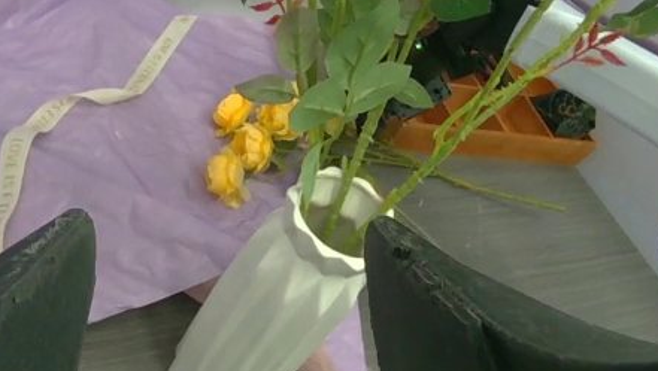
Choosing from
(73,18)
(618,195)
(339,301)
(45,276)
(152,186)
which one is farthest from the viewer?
(618,195)

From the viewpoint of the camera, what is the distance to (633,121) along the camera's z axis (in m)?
0.514

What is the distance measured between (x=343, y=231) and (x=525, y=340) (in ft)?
1.039

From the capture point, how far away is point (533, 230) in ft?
2.821

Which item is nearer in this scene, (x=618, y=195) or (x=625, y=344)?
(x=625, y=344)

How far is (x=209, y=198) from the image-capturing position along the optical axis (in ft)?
2.124

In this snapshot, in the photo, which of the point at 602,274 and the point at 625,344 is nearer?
the point at 625,344

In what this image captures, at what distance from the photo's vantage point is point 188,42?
77.9 centimetres

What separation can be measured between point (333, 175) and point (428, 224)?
16.15 inches

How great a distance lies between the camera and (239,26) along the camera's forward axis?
33.42 inches

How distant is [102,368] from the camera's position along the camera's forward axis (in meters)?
0.496

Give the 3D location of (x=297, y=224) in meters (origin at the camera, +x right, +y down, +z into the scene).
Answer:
(-0.019, 0.021, 0.360)

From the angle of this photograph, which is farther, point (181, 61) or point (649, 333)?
point (649, 333)

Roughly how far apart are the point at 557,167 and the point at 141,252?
0.658 m

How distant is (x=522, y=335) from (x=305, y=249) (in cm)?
29.0

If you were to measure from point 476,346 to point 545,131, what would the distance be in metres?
0.912

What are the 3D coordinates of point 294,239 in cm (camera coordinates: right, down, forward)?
(-2.1, 3.0, 36.8)

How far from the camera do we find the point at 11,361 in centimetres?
9.0

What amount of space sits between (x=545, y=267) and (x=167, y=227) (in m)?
0.478

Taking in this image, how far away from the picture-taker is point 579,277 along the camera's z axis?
0.841m

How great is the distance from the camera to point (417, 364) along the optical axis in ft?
0.358

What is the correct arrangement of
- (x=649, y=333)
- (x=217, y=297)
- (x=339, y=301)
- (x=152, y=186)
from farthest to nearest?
1. (x=649, y=333)
2. (x=152, y=186)
3. (x=217, y=297)
4. (x=339, y=301)

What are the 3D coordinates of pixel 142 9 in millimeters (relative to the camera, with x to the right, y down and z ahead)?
(-232, -219, 767)
